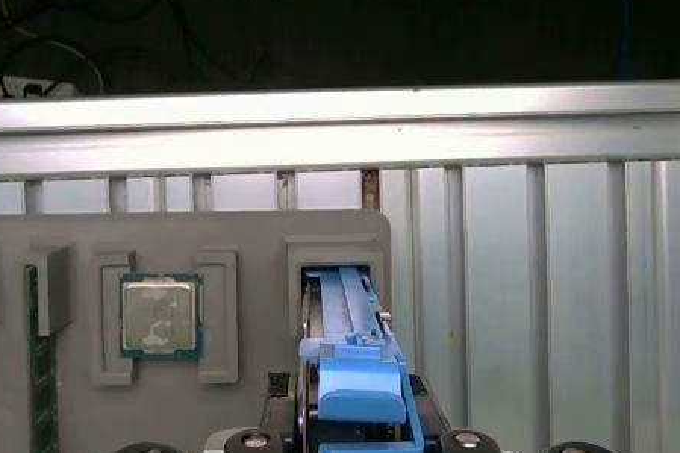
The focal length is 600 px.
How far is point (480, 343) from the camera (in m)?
0.29
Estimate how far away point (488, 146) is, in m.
0.29
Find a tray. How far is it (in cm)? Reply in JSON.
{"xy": [243, 267], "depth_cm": 27.6}
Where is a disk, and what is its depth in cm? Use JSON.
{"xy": [346, 305], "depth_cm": 19.5}
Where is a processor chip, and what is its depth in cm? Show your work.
Position in the image: (161, 317)
Edge pixels: (120, 316), (202, 316)
Size in the image = 202 − 120 = 82 px
True size ≈ 3.6 cm
Depth = focal length × true size ÷ size in the image = 600 × 3.6 ÷ 82 = 26.3 cm
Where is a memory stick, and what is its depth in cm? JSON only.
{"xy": [38, 370], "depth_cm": 25.7}
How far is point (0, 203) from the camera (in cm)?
28.1
